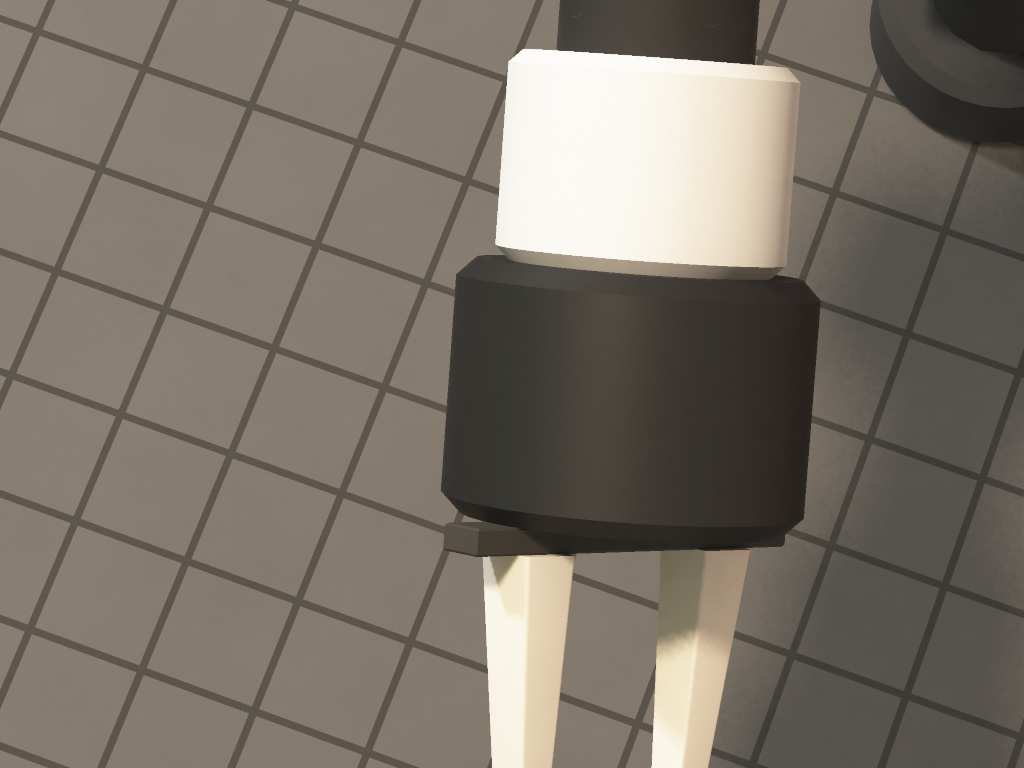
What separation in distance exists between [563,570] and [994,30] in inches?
13.96

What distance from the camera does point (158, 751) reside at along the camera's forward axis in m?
1.141

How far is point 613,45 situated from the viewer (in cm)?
85.1

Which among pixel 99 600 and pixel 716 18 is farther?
pixel 99 600

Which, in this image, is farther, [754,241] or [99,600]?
[99,600]

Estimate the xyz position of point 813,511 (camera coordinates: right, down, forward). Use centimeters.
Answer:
(8.7, 3.7, 116.4)

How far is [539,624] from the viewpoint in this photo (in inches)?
33.67

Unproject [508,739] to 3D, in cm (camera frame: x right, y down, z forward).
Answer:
(-0.1, 7.6, 86.1)

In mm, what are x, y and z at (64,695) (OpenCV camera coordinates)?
(-127, 89, 1146)

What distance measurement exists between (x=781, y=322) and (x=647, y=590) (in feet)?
1.040

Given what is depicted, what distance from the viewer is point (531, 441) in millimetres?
843

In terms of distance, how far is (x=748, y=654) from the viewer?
115.0 cm

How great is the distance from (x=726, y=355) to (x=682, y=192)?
0.035 metres

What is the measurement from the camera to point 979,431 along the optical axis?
1171mm

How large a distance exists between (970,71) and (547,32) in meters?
0.130

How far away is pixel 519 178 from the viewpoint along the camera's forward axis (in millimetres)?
856

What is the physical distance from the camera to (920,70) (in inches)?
46.15

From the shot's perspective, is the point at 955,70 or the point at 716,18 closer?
the point at 716,18

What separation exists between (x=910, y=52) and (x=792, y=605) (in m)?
0.165

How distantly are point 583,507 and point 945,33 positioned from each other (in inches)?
14.75

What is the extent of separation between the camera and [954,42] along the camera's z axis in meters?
1.172
